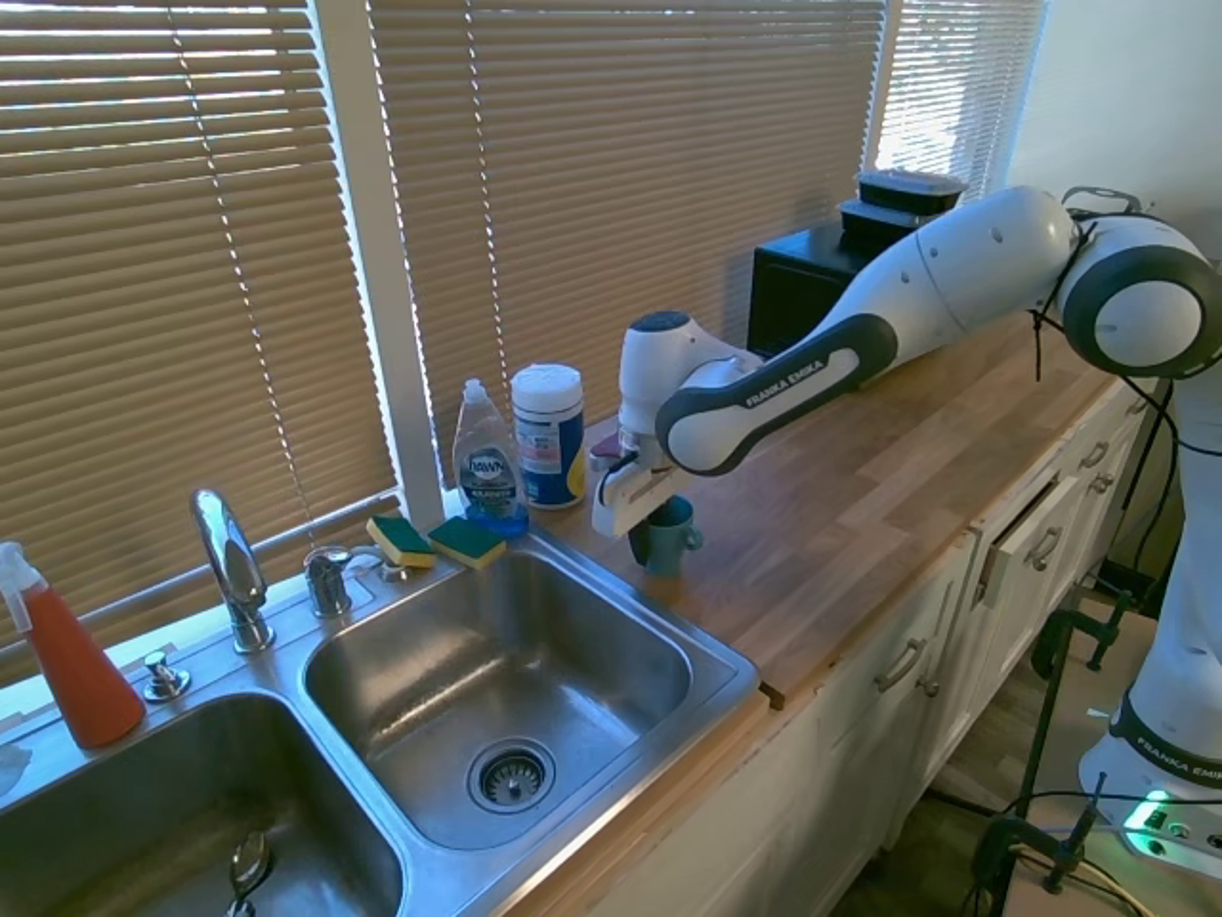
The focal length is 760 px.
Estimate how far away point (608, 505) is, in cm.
90.9
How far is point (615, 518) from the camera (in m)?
0.911
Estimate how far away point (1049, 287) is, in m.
0.679
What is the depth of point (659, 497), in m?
0.980
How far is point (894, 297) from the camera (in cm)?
69.9
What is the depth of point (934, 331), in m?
0.706
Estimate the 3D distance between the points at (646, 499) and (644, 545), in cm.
8.5
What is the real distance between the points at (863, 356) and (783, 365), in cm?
7.3
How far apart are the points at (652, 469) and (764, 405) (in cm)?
22.4
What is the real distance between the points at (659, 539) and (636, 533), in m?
0.053
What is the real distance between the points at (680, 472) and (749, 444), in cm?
23.9
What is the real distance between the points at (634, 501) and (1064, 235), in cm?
51.5
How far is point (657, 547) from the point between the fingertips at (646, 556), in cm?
2.1
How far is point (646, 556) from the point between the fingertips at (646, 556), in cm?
2.7
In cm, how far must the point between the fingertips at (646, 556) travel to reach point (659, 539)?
3.3
